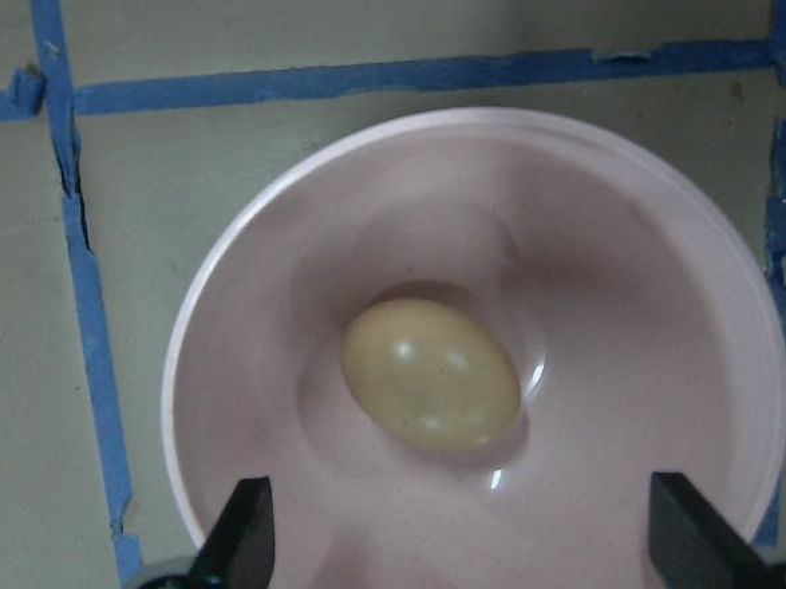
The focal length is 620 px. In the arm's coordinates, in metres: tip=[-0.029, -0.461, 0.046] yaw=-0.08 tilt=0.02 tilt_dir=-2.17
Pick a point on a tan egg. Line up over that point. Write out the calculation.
Tan egg: at (431, 372)
Going straight down, the gripper lands at: (451, 451)
Offset right in the image: about -0.006 m
Offset up in the image: about 0.025 m
Image right, in the arm's axes = (cos(yaw), sin(yaw)) = (cos(-0.08), sin(-0.08)) = (0.997, -0.080)
Image up, in the arm's axes = (-sin(yaw), cos(yaw)) = (0.080, 0.997)
Move = offset right * image right + offset up * image up = -0.006 * (0.997, -0.080) + 0.025 * (0.080, 0.997) = (-0.004, 0.025) m
Target = tip + move = (-0.029, -0.461) + (-0.004, 0.025) = (-0.033, -0.436) m
Length of the move = sqrt((-0.004)^2 + 0.025^2) = 0.025 m
Lined up before moving (within 0.02 m)? 0.025 >= 0.02, so no
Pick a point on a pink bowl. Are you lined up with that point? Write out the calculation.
Pink bowl: at (646, 283)
Going straight down, the gripper lands at: (451, 451)
Offset right in the image: about 0.056 m
Offset up in the image: about 0.050 m
Image right, in the arm's axes = (cos(yaw), sin(yaw)) = (cos(-0.08), sin(-0.08)) = (0.997, -0.080)
Image up, in the arm's axes = (-sin(yaw), cos(yaw)) = (0.080, 0.997)
Move = offset right * image right + offset up * image up = 0.056 * (0.997, -0.080) + 0.050 * (0.080, 0.997) = (0.060, 0.045) m
Target = tip + move = (-0.029, -0.461) + (0.060, 0.045) = (0.031, -0.416) m
Length of the move = sqrt(0.060^2 + 0.045^2) = 0.075 m
Lined up (within 0.02 m)? 0.075 >= 0.02, so no
